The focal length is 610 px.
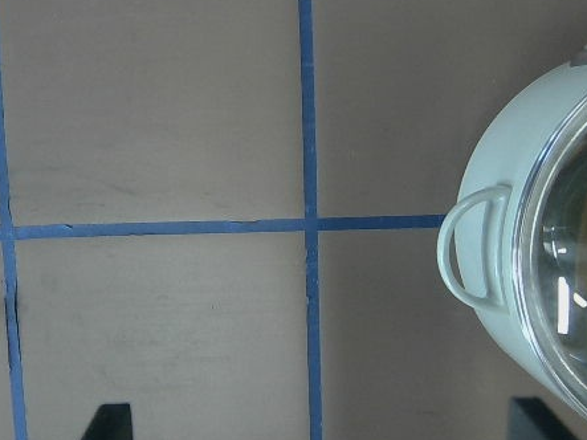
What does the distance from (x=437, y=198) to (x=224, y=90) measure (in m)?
0.181

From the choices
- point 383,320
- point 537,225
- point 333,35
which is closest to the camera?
point 537,225

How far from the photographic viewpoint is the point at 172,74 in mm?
457

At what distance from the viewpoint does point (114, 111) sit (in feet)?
1.515

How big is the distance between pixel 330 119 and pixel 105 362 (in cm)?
26.2

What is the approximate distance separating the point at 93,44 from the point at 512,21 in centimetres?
31.3

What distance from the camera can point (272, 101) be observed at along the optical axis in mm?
460

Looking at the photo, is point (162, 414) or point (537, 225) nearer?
point (537, 225)

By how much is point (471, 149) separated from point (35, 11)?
346mm

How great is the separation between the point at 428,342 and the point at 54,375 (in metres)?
0.298

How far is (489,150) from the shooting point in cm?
39.9

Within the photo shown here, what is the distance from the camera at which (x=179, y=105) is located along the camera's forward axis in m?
0.461

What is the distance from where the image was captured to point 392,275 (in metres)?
0.478

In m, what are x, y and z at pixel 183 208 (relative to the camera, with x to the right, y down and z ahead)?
(-0.085, -0.009, 0.472)

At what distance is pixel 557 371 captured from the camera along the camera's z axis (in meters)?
0.350

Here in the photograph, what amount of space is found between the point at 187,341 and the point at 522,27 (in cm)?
34.9

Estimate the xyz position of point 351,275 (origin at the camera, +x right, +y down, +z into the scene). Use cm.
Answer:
(4.5, 4.2, 47.8)

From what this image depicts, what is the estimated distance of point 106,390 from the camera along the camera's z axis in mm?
493

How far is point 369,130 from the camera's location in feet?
1.518

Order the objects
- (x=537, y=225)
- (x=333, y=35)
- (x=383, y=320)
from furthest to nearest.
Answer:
(x=383, y=320)
(x=333, y=35)
(x=537, y=225)

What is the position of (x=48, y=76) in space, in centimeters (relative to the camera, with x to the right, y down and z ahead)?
(-18.8, -11.0, 45.8)

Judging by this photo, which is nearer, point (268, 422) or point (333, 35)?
point (333, 35)
